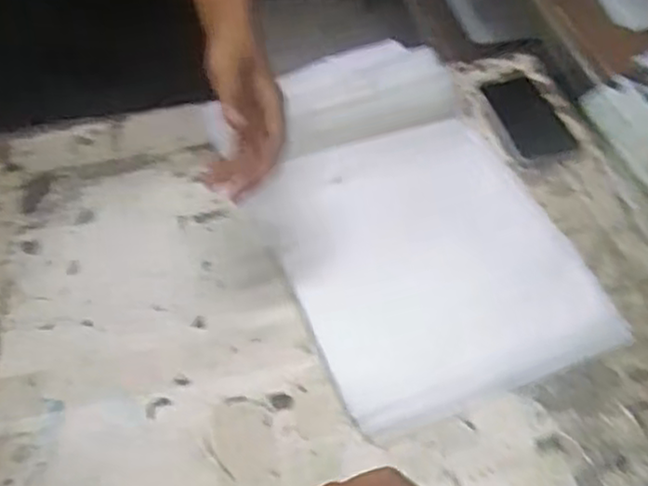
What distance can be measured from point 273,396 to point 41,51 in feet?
2.232

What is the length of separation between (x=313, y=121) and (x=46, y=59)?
0.478 meters

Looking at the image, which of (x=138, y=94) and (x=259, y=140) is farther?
(x=138, y=94)

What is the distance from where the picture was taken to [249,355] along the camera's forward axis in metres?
0.655

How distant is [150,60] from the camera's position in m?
1.044

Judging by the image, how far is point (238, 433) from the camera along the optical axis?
59.7cm

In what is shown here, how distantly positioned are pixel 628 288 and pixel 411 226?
21.7 cm

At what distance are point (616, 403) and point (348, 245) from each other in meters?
0.285

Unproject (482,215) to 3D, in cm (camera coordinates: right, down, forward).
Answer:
(15.7, -2.8, 69.9)

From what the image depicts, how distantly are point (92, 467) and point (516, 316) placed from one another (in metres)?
0.374

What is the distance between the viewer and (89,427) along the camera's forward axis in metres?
0.618

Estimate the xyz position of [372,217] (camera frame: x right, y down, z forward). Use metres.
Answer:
(0.049, -0.025, 0.716)

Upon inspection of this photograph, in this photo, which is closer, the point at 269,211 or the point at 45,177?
the point at 269,211

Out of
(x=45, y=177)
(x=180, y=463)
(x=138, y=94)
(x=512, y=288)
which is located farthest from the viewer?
(x=138, y=94)

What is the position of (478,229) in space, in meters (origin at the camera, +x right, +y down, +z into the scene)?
(0.150, -0.013, 0.691)

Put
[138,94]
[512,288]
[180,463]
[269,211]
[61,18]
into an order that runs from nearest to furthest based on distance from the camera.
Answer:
1. [180,463]
2. [512,288]
3. [269,211]
4. [61,18]
5. [138,94]

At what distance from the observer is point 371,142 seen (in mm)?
790

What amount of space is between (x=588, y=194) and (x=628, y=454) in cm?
29.9

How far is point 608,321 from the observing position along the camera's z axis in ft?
2.068

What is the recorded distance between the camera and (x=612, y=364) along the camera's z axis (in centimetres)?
60.4

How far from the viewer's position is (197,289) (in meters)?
0.709

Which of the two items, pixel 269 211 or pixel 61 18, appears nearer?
pixel 269 211

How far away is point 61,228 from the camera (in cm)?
77.8
